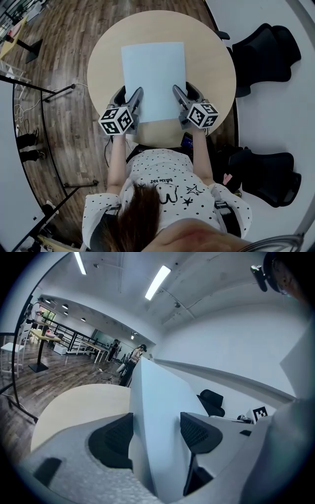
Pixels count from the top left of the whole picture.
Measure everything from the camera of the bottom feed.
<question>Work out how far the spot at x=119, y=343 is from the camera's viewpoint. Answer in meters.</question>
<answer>4.649 meters</answer>
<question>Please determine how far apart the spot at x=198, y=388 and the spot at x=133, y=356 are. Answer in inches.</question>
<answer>73.9 inches</answer>
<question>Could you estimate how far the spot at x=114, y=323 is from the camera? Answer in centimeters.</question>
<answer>384.0 centimeters</answer>
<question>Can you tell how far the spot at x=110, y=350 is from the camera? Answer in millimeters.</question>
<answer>4545 millimeters</answer>
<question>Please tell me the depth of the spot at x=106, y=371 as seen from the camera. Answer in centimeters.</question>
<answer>287.0 centimeters</answer>
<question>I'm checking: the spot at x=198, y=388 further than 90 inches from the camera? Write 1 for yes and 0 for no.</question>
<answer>0</answer>
